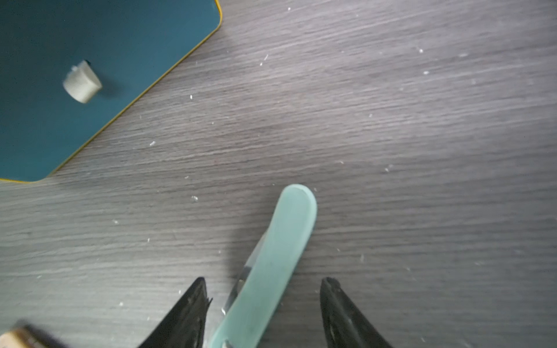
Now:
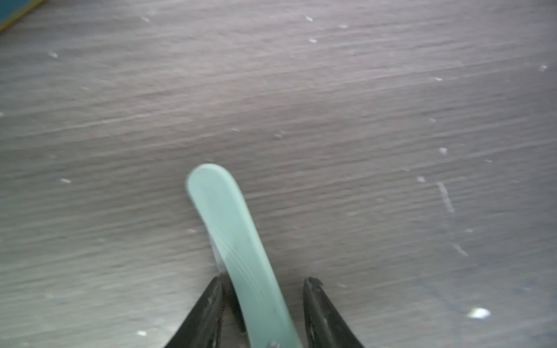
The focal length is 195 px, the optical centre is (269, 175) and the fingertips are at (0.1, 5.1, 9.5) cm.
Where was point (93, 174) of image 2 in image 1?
[216, 194]
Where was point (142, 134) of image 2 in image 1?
[255, 162]
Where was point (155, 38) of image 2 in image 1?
[267, 79]
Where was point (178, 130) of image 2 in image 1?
[286, 160]
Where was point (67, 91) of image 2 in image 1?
[199, 125]
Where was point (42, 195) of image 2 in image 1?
[177, 208]
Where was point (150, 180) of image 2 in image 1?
[260, 203]
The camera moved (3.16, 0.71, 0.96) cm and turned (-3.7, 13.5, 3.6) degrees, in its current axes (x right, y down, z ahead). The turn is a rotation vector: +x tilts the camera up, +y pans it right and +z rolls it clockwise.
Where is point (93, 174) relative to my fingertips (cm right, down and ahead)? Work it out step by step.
Same point in image 1: (216, 194)
Lens distortion: small
Corrected for the turn = (216, 194) rotated by (3.7, -13.5, -3.6) degrees = (164, 188)
Shift in x = 164 - 93 = 71 px
Pixels from centre = 164 - 269 = -105 px
Depth = (focal length * move right - pixels from centre * move ahead) / shift = (195 * 3.16 - (-105) * 0.96) / 71 = (616.2 - (-100.8)) / 71 = 717 / 71 = 10.1 cm
Right of the camera = (x - centre x) * depth / focal length = (93 - 269) * 10.1 / 195 = -9.1 cm
Down from the camera = (y - centre y) * depth / focal length = (174 - 175) * 10.1 / 195 = -0.1 cm
From the fingertips = (right, down, depth) - fingertips = (-9.1, -0.1, 10.1) - (0.1, 5.1, 9.5) = (-9.2, -5.2, 0.6) cm
Between the fingers? no
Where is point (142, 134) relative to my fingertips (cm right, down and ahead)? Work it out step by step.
Same point in image 1: (255, 162)
Lens distortion: small
Corrected for the turn = (255, 162) rotated by (3.7, -13.5, -3.6) degrees = (206, 151)
Shift in x = 206 - 142 = 64 px
Pixels from centre = 206 - 269 = -63 px
Depth = (focal length * move right - pixels from centre * move ahead) / shift = (195 * 3.16 - (-63) * 0.96) / 64 = (616.2 - (-60.48)) / 64 = 676.68 / 64 = 10.6 cm
Right of the camera = (x - centre x) * depth / focal length = (142 - 269) * 10.6 / 195 = -6.9 cm
Down from the camera = (y - centre y) * depth / focal length = (134 - 175) * 10.6 / 195 = -2.2 cm
From the fingertips = (right, down, depth) - fingertips = (-6.9, -2.2, 10.6) - (0.1, 5.1, 9.5) = (-7.0, -7.3, 1.1) cm
Between the fingers? no
